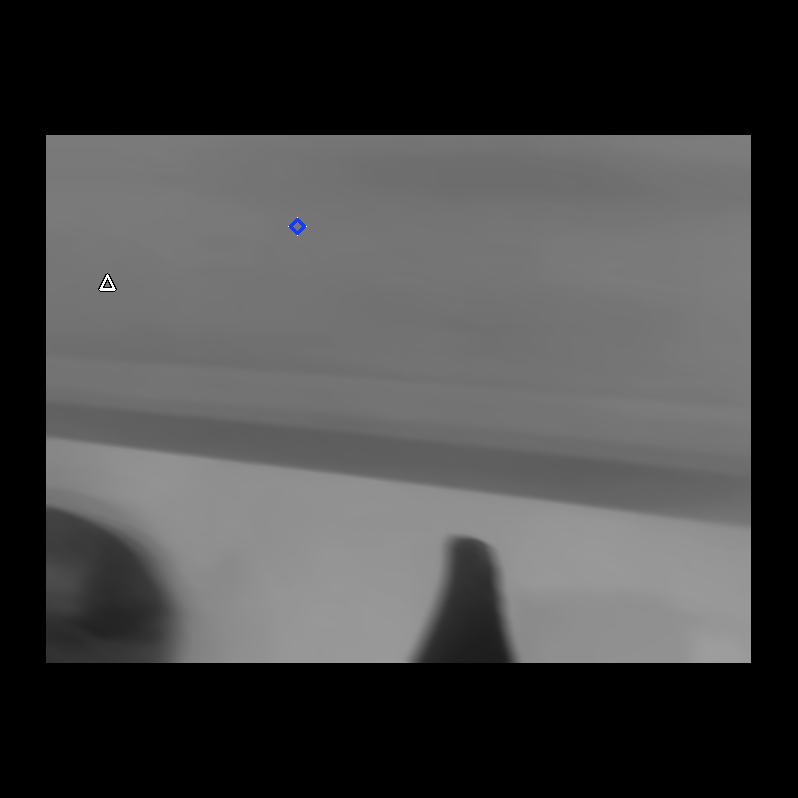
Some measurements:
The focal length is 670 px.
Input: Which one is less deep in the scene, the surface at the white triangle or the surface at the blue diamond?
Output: the surface at the blue diamond
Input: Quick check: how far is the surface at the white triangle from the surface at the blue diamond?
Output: 16.9 cm
